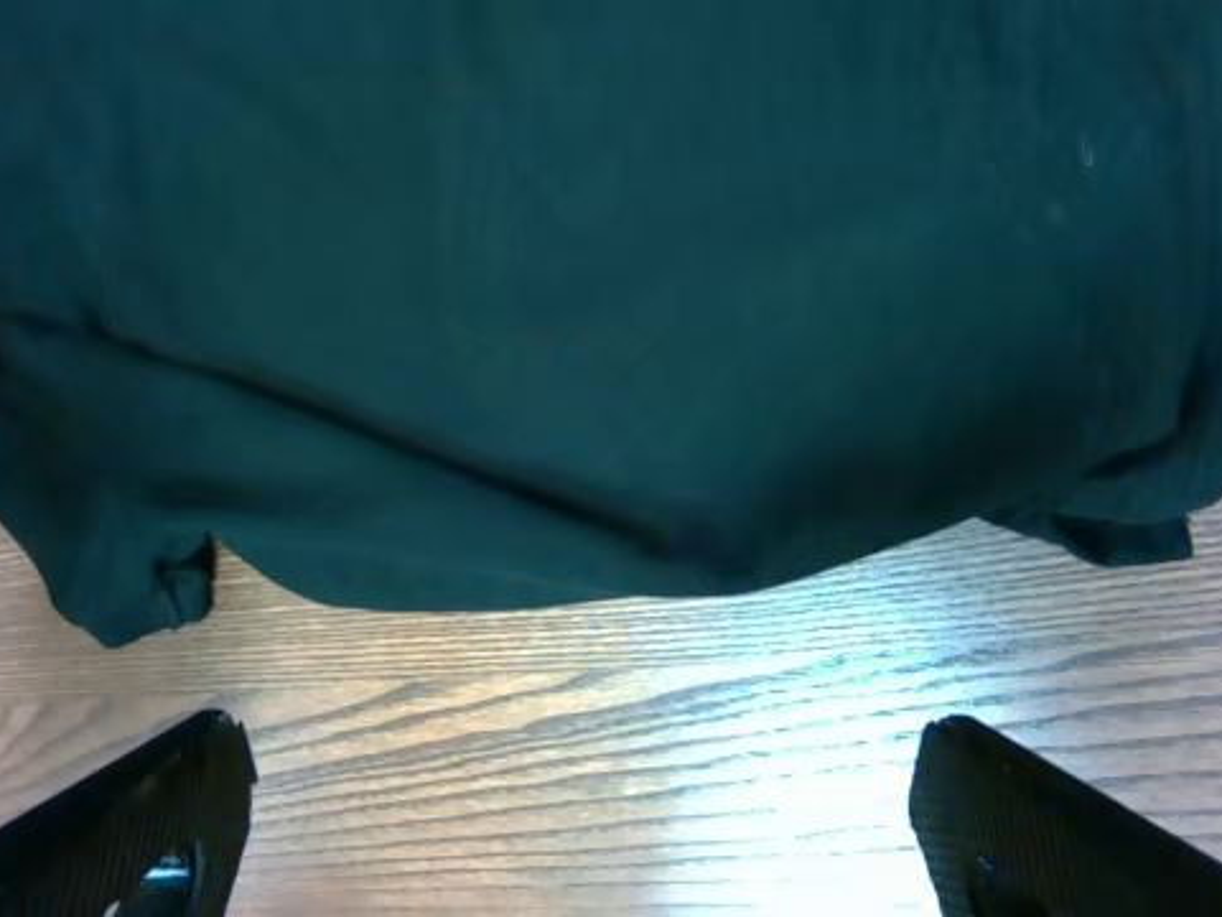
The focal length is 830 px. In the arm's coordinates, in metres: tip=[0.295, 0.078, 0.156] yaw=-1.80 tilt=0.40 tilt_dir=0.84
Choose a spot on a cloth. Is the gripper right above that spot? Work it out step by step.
Cloth: at (495, 304)
Spot straight below the gripper: (776, 454)
Gap right in the picture ≈ -0.092 m
Gap up in the picture ≈ 0.040 m
Picture right, in the arm's axes = (cos(yaw), sin(yaw)) = (cos(-1.80), sin(-1.80)) = (-0.227, -0.974)
Picture up, in the arm's axes = (-sin(yaw), cos(yaw)) = (0.974, -0.227)
Move = gap right × picture right + gap up × picture up = -0.092 × (-0.227, -0.974) + 0.040 × (0.974, -0.227) = (0.060, 0.081) m
Target = tip + move = (0.295, 0.078) + (0.060, 0.081) = (0.355, 0.159) m
Distance to move = √(0.060² + 0.081²) = 0.101 m
Lined up (within 0.02 m)? 0.101 ≥ 0.02, so no
